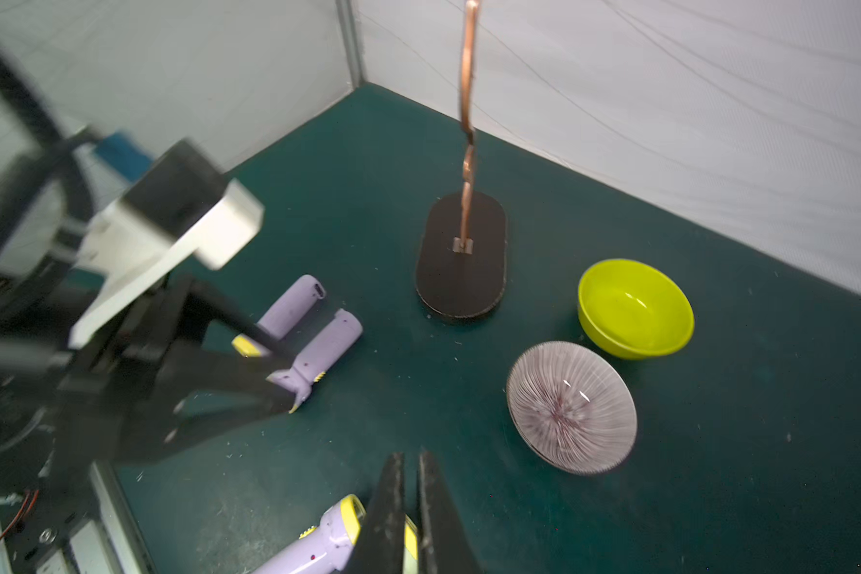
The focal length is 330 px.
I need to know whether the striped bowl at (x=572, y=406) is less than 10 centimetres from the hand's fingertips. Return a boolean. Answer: false
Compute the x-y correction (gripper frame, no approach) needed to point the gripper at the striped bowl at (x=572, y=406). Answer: 17.4 centimetres to the right, 17.5 centimetres down
